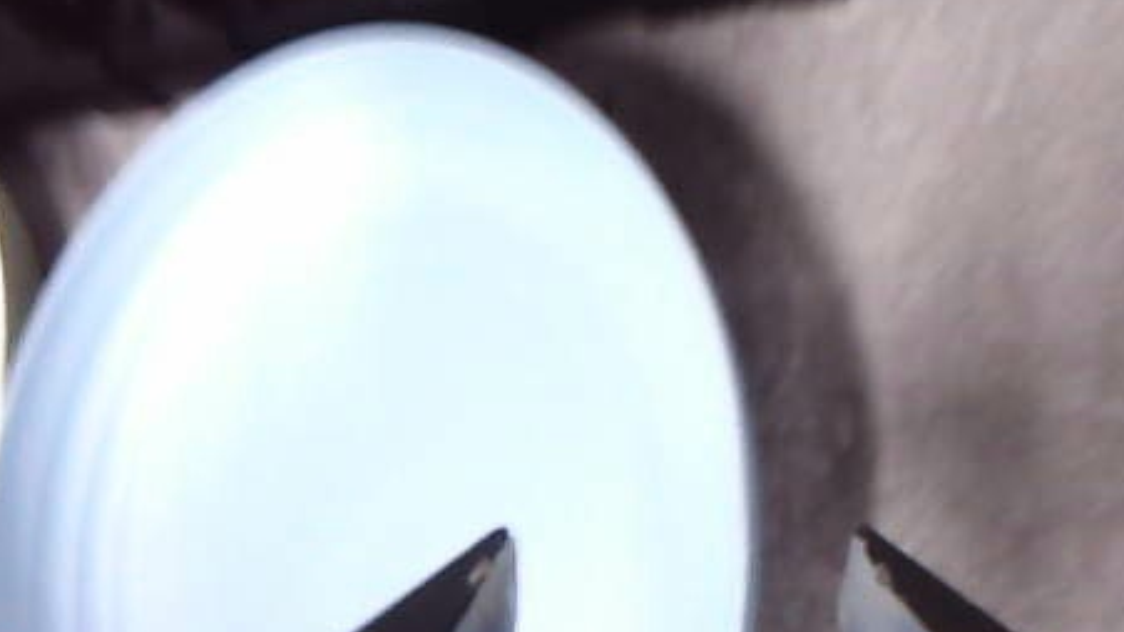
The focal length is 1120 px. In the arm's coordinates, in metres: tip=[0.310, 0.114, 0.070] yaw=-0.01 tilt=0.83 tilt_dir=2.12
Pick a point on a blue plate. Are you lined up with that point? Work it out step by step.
Blue plate: pixel (344, 469)
Going straight down, the gripper lands at: (858, 596)
Offset right in the picture ≈ -0.117 m
Offset up in the picture ≈ 0.030 m
Picture right, in the arm's axes = (cos(yaw), sin(yaw)) = (cos(-0.01), sin(-0.01)) = (1.000, -0.010)
Picture up, in the arm's axes = (-sin(yaw), cos(yaw)) = (0.010, 1.000)
Move = offset right × picture right + offset up × picture up = -0.117 × (1.000, -0.010) + 0.030 × (0.010, 1.000) = (-0.117, 0.031) m
Goal = tip + move = (0.310, 0.114) + (-0.117, 0.031) = (0.193, 0.145) m
Distance to move = √((-0.117)² + 0.031²) = 0.121 m
Lined up (within 0.02 m)? 0.121 ≥ 0.02, so no
